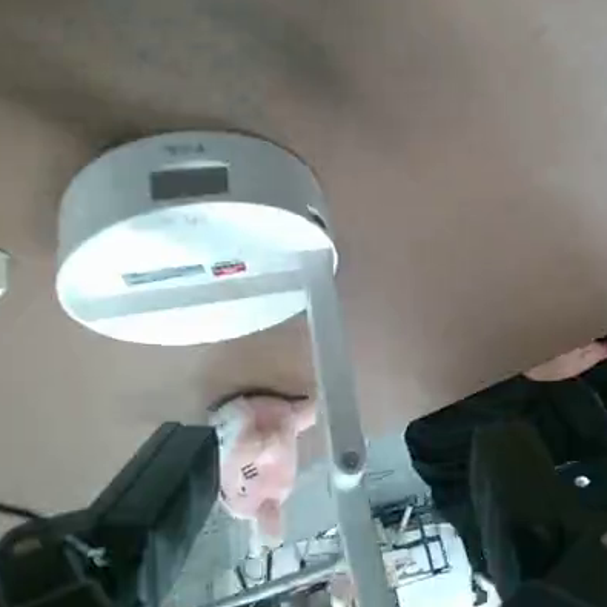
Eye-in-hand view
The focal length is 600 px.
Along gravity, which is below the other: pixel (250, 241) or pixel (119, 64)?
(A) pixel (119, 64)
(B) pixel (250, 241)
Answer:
(A) pixel (119, 64)
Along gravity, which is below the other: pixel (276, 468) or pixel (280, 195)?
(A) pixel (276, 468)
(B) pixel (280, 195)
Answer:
(B) pixel (280, 195)
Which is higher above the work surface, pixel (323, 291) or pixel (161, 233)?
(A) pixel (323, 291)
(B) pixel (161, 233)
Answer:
(A) pixel (323, 291)
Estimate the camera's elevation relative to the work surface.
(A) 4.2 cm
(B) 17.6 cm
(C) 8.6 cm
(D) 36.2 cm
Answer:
(B) 17.6 cm
